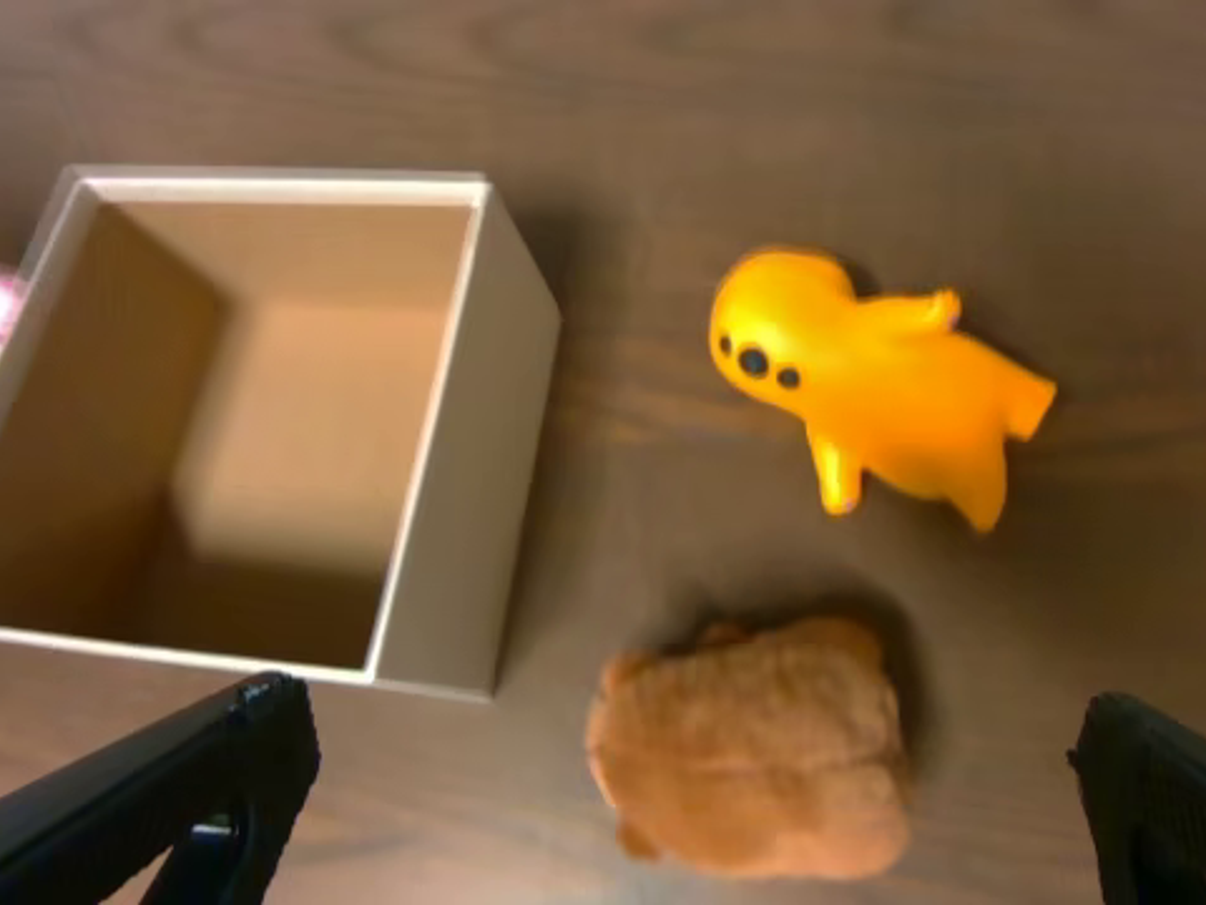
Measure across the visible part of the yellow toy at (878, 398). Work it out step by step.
True size ≈ 12.3 cm
Endpoints: (712, 352), (1021, 439)
Size in the image = √((1021 - 712)² + (439 - 352)²) = 321 px
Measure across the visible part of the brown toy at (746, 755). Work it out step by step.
True size ≈ 9.9 cm
Endpoints: (591, 768), (901, 743)
Size in the image = √((901 - 591)² + (768 - 743)²) = 311 px
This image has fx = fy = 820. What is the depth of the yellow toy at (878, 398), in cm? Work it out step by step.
Depth = focal length × true size / size in the image = 820 × 12.3 / 321 = 31.4 cm
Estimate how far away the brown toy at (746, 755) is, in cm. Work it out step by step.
Depth = focal length × true size / size in the image = 820 × 9.9 / 311 = 26.1 cm
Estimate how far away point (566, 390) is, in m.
0.384
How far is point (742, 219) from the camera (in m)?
0.404
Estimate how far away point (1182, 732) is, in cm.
7.9
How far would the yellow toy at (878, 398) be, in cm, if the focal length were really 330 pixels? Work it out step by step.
Depth = focal length × true size / size in the image = 330 × 12.3 / 321 = 12.6 cm
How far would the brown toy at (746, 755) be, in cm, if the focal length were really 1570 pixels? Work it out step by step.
Depth = focal length × true size / size in the image = 1570 × 9.9 / 311 = 50.0 cm
